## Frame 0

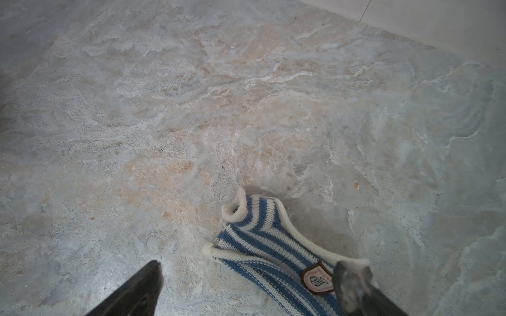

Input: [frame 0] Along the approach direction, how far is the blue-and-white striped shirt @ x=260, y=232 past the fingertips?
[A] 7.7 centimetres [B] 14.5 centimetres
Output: A
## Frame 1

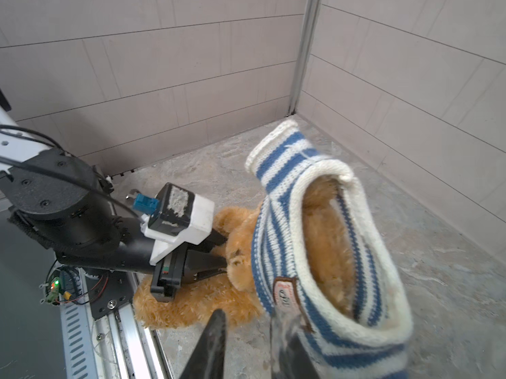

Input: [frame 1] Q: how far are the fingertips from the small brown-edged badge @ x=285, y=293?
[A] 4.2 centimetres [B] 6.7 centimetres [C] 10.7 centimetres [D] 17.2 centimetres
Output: B
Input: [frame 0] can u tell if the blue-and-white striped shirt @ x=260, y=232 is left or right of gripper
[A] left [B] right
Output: B
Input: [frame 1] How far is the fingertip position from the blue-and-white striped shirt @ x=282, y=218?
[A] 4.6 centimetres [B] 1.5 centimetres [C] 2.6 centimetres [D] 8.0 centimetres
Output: D
